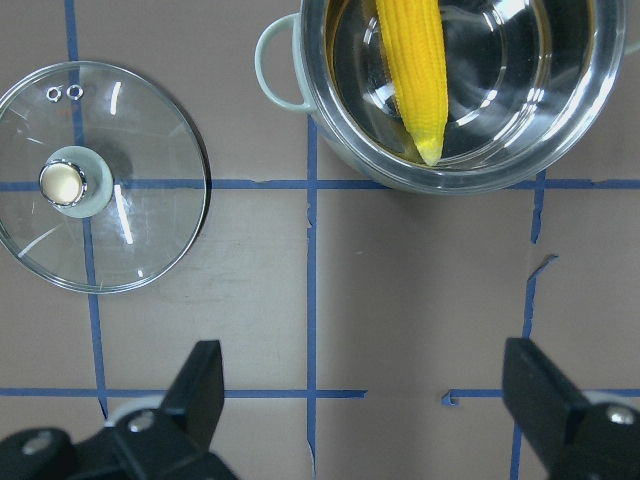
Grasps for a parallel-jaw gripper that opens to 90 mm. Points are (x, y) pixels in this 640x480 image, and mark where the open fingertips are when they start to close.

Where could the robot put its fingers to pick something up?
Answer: [[37, 172], [122, 190]]

